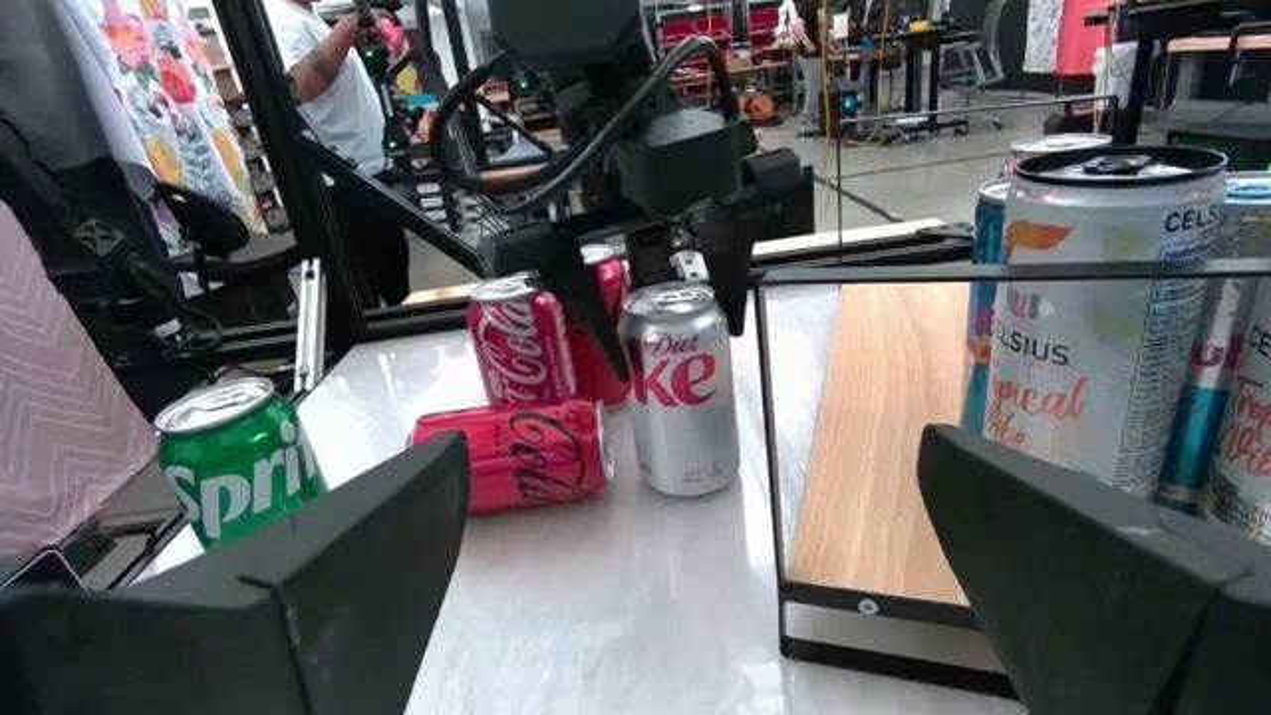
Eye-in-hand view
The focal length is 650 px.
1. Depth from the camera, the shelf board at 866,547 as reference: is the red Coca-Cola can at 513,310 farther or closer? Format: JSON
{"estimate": "farther"}
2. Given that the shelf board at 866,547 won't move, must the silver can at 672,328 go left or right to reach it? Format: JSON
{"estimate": "right"}
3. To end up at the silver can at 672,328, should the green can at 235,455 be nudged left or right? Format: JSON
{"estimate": "right"}
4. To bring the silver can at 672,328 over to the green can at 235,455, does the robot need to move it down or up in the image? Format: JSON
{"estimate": "down"}
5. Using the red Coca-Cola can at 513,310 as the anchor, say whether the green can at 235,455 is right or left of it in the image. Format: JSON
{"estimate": "left"}
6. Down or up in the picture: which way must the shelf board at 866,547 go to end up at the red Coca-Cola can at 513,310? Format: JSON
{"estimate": "up"}
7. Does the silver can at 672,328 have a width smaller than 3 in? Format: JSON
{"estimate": true}
